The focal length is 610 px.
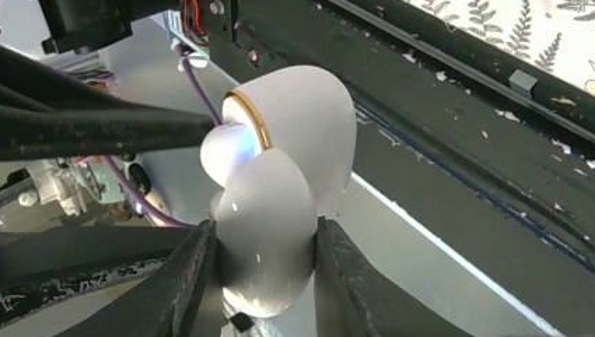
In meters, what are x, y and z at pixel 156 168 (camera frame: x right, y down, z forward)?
(-0.215, 0.000, 0.912)

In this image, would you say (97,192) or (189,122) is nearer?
(189,122)

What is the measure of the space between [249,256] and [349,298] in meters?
0.039

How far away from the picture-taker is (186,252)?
11.3cm

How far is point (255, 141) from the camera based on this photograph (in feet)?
0.444

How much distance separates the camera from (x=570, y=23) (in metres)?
0.289

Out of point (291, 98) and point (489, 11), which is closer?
point (291, 98)

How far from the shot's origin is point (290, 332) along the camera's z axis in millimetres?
743

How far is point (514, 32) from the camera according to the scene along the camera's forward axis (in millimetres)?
316

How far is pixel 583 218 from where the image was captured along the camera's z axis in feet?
1.084

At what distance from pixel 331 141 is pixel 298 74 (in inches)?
0.73

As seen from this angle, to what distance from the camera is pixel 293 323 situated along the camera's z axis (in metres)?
0.727

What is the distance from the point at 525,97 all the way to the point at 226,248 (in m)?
0.257

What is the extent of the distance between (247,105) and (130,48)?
689 millimetres

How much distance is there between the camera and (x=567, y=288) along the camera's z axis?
35.5 cm

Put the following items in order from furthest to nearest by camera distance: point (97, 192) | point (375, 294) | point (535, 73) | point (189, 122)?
point (97, 192)
point (535, 73)
point (189, 122)
point (375, 294)

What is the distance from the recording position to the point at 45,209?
4.834 feet

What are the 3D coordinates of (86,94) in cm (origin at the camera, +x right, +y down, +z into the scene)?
(-5.9, -2.1, 16.6)

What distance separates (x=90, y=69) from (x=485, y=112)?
670mm

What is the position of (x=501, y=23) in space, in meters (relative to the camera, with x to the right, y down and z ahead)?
(0.107, -0.077, 0.320)

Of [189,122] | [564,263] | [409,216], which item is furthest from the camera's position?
[409,216]

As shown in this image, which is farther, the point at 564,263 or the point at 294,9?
the point at 294,9

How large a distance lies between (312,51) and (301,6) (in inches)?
1.36
